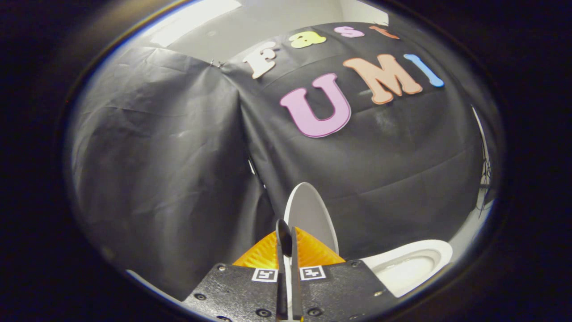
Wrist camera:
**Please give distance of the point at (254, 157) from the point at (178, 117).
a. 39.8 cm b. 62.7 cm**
a.

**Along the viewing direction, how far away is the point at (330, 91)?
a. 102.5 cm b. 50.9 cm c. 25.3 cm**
b.

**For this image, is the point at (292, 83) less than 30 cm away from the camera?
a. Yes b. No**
b.

